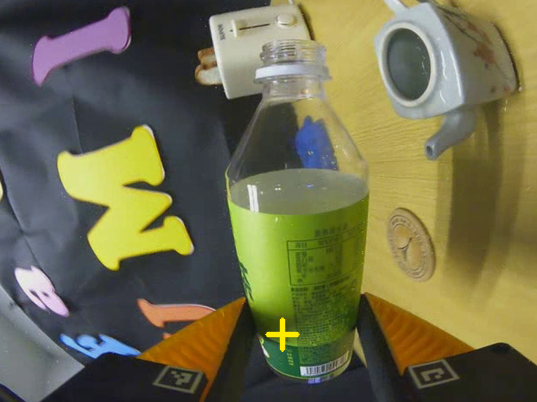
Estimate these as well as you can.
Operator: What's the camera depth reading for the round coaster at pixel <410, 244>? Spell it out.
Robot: Two hundred eighty-two millimetres
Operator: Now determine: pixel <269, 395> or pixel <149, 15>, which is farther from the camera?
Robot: Pixel <269, 395>
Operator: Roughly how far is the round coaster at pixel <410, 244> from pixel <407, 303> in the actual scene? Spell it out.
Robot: One hundred eighteen millimetres
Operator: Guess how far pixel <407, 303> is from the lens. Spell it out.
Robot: Three hundred twenty-four millimetres
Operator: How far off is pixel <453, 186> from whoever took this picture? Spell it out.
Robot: One hundred eighty-seven millimetres
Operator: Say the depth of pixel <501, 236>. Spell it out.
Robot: One hundred forty-three millimetres
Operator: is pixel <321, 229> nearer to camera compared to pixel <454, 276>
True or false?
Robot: True
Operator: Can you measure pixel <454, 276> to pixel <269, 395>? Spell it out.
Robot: Eight hundred sixty-two millimetres
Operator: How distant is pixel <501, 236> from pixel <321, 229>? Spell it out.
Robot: One hundred fifty-three millimetres
